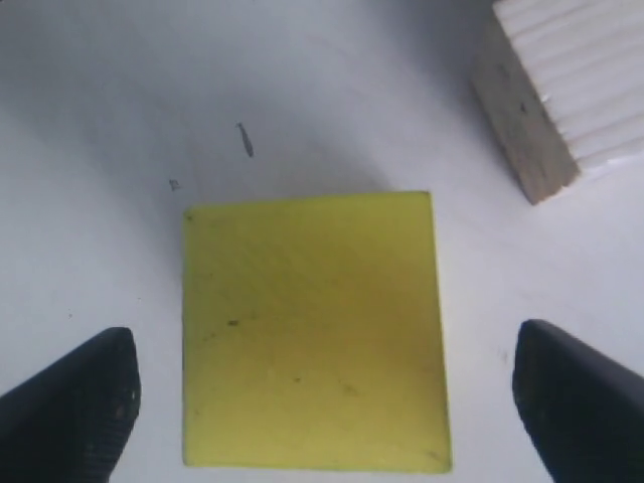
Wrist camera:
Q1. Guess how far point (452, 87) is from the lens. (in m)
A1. About 0.174 m from the camera.

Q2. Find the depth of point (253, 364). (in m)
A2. About 0.113 m.

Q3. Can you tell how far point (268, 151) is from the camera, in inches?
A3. Roughly 7.3 in from the viewpoint.

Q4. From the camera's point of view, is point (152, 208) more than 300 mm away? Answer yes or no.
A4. No.

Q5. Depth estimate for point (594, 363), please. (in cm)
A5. Approximately 9.4 cm.

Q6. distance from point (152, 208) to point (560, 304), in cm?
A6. It's about 14.8 cm.

